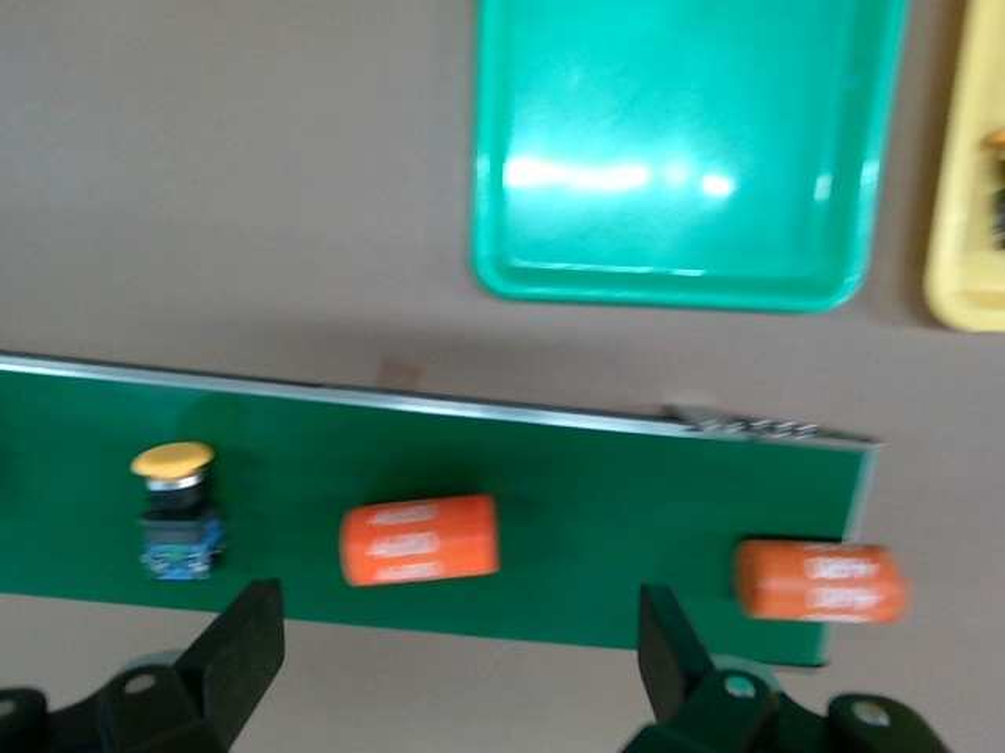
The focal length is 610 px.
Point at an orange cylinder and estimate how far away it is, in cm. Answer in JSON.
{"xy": [424, 540], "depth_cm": 33.9}
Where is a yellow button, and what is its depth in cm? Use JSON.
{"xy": [176, 461], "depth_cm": 34.8}
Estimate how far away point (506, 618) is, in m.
0.386
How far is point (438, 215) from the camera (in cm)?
40.5
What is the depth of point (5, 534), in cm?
37.7
